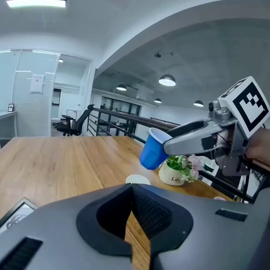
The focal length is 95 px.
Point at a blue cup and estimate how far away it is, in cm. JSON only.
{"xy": [152, 149], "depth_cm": 18.1}
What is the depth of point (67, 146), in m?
0.546
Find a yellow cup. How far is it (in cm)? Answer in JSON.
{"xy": [136, 180], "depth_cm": 29.4}
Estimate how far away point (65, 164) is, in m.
0.382
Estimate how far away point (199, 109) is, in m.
4.491
